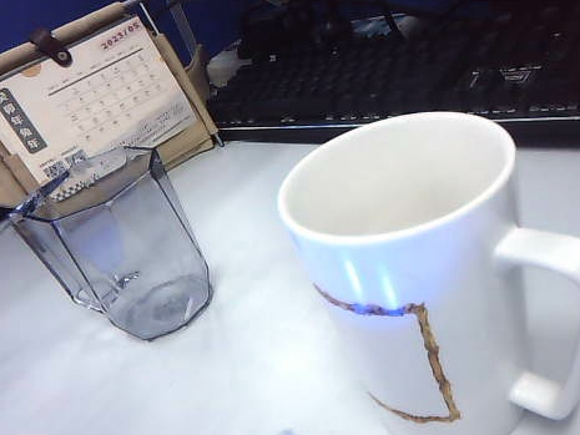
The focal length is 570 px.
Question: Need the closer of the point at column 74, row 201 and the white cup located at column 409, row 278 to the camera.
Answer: white cup located at column 409, row 278

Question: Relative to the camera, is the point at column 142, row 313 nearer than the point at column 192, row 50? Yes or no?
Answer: yes

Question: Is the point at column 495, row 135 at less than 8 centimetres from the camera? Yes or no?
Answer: no

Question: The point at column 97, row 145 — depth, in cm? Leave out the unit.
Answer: 54.5

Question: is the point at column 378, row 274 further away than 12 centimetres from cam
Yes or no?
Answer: yes

